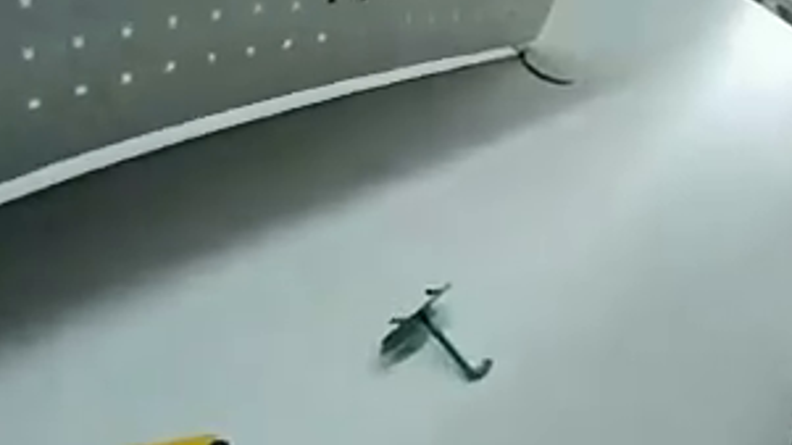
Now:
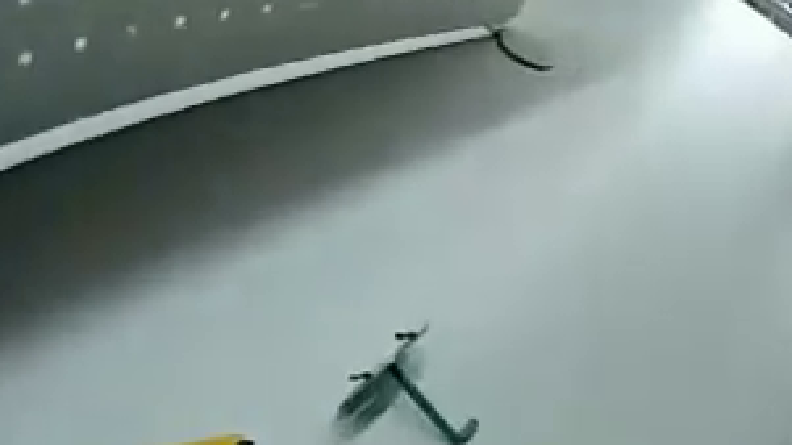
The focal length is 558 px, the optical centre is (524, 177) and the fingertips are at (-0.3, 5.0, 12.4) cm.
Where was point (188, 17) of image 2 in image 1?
[216, 53]
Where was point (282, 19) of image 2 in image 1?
[303, 51]
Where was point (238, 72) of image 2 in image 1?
[262, 99]
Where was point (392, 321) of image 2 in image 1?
[421, 280]
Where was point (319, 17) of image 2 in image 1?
[340, 46]
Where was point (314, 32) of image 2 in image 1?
[336, 59]
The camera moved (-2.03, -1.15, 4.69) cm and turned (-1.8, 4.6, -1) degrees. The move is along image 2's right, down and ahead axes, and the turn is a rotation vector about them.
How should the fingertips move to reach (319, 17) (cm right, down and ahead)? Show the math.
Match in image 1: (340, 46)
Lens distortion: too large to triangulate
Depth by eye ≈ 28.7 cm
Right of the camera ≈ -11.4 cm
Down from the camera ≈ -8.9 cm
Offset = (right, down, depth) - fingertips = (-11.4, -8.9, 28.7) - (-0.3, 5.0, 12.4) = (-11.1, -13.9, 16.3) cm
Would the fingertips close on that exact spot? no
